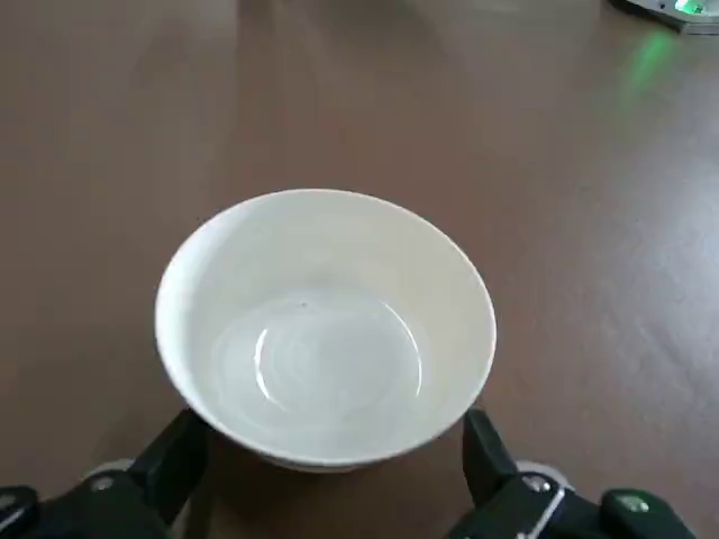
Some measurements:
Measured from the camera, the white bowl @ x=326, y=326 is 0.20 metres away.
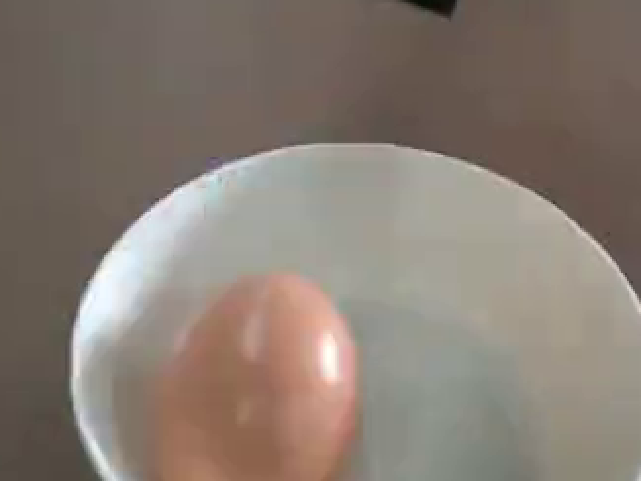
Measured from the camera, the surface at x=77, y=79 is 0.29 metres away.
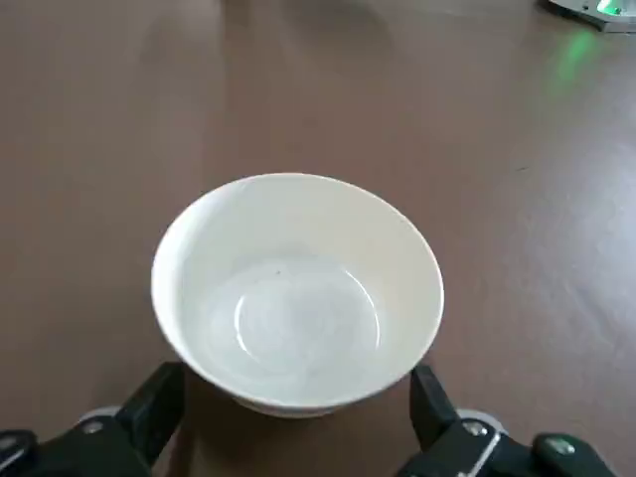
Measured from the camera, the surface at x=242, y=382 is 0.17 metres away.
